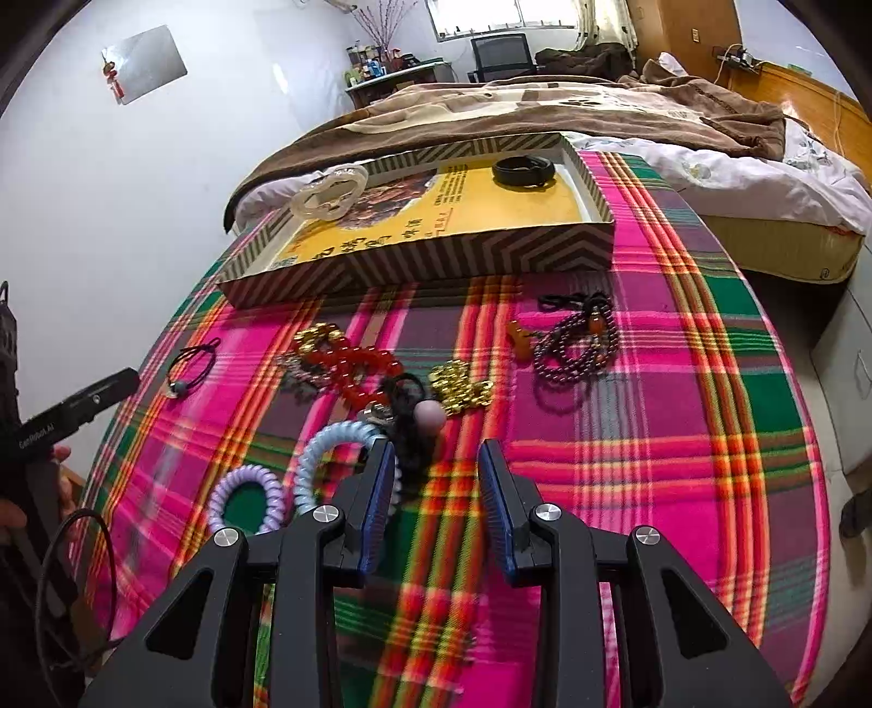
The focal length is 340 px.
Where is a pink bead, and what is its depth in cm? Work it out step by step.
Location: (431, 416)
Opposite edges: (424, 400), (437, 434)
Span in pixels = √((437 - 424)² + (434 - 400)²) = 36 px
True span ≈ 1.5 cm
Depth = focal length × true span / span in pixels = 340 × 1.5 / 36 = 14.2 cm
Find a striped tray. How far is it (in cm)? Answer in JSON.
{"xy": [567, 246], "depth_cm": 17.9}
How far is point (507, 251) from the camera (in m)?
0.19
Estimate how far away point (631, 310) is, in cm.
16.4
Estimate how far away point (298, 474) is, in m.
0.14
